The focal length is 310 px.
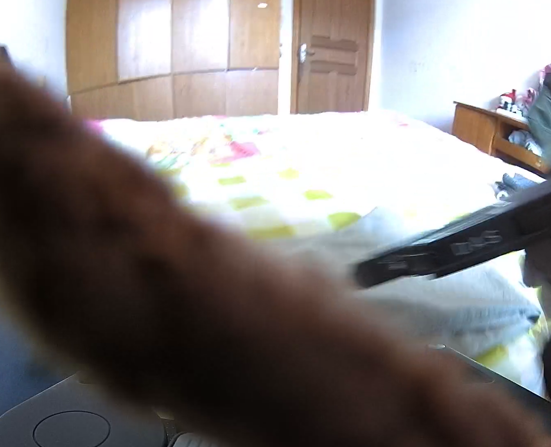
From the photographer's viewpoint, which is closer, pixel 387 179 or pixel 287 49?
pixel 387 179

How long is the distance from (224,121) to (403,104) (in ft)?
7.660

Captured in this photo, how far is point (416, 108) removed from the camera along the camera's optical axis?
8.511 ft

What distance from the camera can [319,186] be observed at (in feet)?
1.773

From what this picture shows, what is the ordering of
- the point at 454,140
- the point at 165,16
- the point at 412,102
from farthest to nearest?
1. the point at 412,102
2. the point at 165,16
3. the point at 454,140

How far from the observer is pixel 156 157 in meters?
0.743

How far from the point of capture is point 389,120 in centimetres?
131.6

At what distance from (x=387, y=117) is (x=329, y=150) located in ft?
2.652

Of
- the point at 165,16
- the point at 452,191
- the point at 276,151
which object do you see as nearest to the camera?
the point at 452,191

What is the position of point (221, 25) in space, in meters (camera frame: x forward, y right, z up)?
(1.946, -0.417, 1.505)

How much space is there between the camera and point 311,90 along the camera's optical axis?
2956mm

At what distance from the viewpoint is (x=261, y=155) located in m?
0.721

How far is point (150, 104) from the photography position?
2078 millimetres

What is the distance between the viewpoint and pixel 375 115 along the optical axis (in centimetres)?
145.3

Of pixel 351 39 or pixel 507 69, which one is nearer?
pixel 507 69

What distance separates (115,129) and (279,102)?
162.8 cm

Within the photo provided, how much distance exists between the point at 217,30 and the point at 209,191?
203.6cm

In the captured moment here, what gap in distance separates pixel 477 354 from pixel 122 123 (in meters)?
1.367

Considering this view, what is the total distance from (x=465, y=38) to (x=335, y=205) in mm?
2475

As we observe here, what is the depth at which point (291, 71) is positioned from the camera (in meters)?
2.809

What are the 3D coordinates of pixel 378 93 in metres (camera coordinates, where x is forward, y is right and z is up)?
(3.135, 1.151, 1.508)

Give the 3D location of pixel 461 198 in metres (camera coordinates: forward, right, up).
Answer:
(0.513, 0.358, 0.057)

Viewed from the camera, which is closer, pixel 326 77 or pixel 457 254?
pixel 457 254
